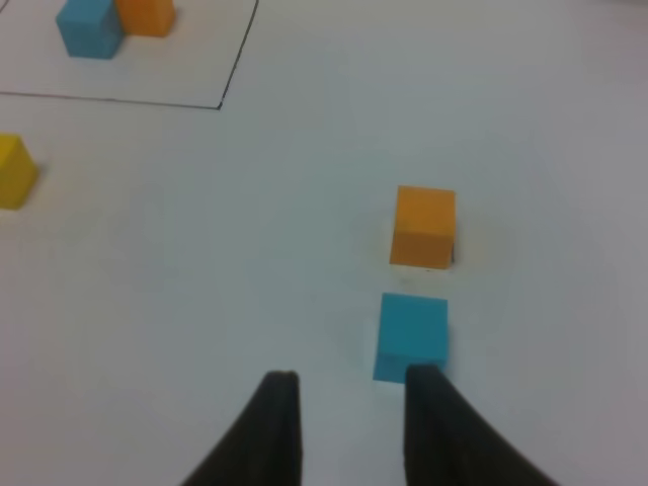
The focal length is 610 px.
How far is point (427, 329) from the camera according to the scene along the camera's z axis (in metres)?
0.365

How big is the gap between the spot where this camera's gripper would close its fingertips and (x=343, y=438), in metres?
0.254

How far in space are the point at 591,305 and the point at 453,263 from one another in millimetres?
95

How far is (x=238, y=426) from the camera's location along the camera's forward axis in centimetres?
9.4

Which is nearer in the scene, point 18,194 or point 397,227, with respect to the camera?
point 397,227

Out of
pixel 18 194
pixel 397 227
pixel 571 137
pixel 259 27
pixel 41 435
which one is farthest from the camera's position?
pixel 259 27

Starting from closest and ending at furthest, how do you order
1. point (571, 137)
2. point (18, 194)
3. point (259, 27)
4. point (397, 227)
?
point (397, 227) → point (18, 194) → point (571, 137) → point (259, 27)

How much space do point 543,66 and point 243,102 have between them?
282 mm

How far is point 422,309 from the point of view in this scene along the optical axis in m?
0.373

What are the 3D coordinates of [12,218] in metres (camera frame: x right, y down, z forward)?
(-0.230, -0.019, 0.456)

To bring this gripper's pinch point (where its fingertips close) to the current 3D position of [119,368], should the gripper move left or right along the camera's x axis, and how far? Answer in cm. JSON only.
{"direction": "left", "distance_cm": 13.0}

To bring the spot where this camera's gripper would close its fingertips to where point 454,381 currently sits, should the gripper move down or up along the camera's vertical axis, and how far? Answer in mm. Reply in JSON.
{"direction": "down", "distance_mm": 55}

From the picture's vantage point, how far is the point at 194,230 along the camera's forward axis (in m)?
0.453

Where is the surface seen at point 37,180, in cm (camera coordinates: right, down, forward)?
(-22.2, -4.9, 48.0)

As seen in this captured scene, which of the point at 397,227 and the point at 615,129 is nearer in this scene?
the point at 397,227

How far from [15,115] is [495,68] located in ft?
1.401

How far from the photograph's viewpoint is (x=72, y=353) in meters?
0.389

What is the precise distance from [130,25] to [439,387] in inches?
22.39

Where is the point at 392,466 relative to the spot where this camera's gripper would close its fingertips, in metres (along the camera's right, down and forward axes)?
(0.035, 0.096, 0.231)

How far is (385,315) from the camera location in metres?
0.370

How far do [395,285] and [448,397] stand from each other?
1.073 feet

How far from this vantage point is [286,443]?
0.311ft

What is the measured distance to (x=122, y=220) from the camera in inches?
18.00

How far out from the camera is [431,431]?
0.093m

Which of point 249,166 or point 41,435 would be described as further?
point 249,166

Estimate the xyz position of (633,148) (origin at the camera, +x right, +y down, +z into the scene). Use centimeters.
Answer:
(25.5, -7.9, 51.8)

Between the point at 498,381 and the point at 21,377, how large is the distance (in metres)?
0.292
